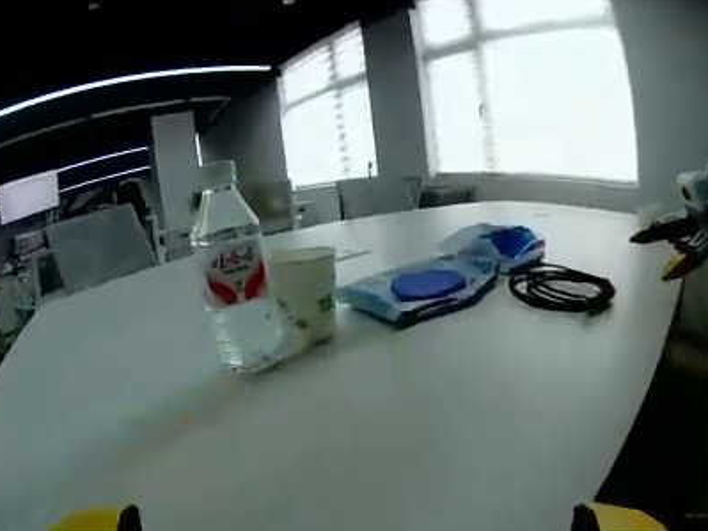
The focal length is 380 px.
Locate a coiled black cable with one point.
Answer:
(563,290)

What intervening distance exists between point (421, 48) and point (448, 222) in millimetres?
2676

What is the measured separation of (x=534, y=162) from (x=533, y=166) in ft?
0.10

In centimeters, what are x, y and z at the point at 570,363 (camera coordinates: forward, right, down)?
(25.9, 17.5, 7.3)

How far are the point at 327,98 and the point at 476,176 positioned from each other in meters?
2.23

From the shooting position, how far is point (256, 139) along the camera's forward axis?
5566 mm

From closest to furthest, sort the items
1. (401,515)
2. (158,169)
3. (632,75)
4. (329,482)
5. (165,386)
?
1. (401,515)
2. (329,482)
3. (165,386)
4. (632,75)
5. (158,169)

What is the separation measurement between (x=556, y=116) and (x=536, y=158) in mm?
362

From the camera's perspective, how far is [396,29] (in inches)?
121.66

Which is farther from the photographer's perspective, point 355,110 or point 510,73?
point 355,110

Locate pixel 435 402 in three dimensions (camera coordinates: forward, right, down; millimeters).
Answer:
(236, 55, 91)

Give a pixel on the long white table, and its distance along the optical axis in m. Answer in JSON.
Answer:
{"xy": [338, 471], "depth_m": 0.180}

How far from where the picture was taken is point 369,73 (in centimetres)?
351.2

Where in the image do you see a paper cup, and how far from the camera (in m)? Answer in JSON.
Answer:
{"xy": [304, 295], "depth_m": 0.332}

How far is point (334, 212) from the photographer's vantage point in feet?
12.70

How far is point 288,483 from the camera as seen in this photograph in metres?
0.17

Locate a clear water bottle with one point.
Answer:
[228,269]

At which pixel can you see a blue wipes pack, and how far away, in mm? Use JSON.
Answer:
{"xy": [419, 288], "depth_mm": 442}

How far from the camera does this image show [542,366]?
26.1 centimetres

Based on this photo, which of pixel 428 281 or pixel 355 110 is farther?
pixel 355 110

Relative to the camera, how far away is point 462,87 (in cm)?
278.7

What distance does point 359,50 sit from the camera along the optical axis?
3583mm
